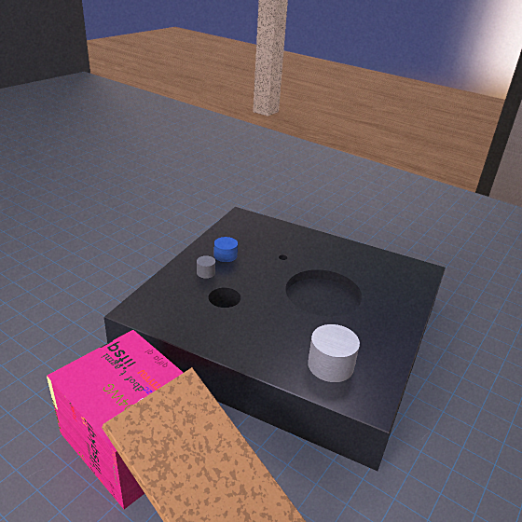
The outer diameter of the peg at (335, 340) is 2.6cm.
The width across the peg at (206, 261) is 1.3cm.
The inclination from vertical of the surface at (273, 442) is 90 deg.
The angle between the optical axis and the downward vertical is 56 deg.
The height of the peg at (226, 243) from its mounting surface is 1.1cm.
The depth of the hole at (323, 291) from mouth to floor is 0.8cm.
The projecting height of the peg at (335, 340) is 1.9cm.
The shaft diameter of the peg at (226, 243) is 1.7cm.
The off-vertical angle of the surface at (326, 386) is 88 deg.
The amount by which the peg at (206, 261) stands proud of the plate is 1.0cm.
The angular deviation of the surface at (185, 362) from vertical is 0 deg.
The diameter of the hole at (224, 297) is 2.2cm.
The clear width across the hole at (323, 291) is 5.2cm.
